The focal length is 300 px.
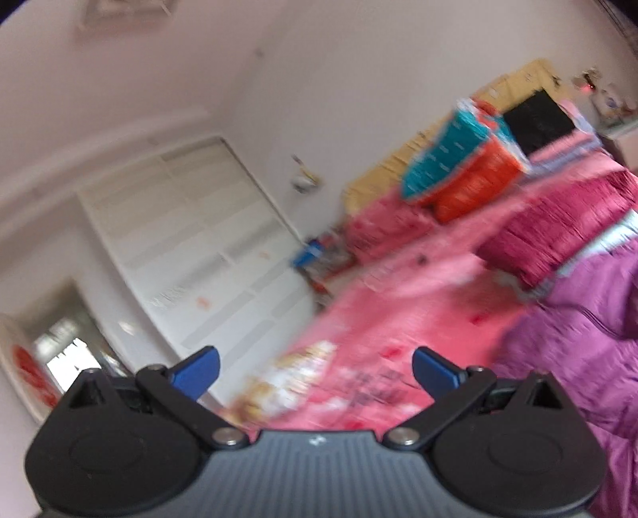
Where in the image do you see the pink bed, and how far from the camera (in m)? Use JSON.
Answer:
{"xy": [403, 318], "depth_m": 0.888}

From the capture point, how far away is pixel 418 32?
133.9 centimetres

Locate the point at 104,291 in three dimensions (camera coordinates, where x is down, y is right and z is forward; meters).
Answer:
(0.097, -1.765, 2.000)

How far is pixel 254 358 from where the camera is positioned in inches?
88.77

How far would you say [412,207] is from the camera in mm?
1562

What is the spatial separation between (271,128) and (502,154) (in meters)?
1.95

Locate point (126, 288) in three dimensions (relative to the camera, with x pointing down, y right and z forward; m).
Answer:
(0.074, -1.531, 2.020)

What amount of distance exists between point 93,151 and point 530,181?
114.00 inches

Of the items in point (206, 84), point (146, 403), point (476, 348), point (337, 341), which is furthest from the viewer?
point (206, 84)

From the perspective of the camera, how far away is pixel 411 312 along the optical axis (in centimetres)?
89.5

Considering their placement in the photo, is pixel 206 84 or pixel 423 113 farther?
pixel 206 84

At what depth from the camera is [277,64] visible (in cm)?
197.2

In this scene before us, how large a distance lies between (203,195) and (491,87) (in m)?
2.36

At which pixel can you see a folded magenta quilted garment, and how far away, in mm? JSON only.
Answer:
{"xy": [558, 231], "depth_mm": 477}

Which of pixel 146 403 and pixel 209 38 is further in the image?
pixel 209 38

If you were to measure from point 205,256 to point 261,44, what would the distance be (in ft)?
6.18

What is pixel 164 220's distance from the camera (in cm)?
212.1

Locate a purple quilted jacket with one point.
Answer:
[582, 330]

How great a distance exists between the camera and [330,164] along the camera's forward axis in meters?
2.29

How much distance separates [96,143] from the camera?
170.2 centimetres
